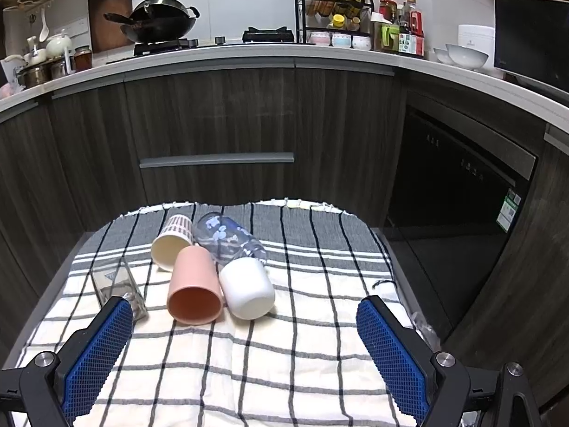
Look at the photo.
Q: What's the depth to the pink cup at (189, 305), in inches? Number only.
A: 15.2
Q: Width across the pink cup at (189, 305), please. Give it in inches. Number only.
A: 2.6
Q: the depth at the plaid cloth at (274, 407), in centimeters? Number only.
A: 26.9
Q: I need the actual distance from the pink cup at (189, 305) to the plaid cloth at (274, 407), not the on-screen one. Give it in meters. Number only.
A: 0.185
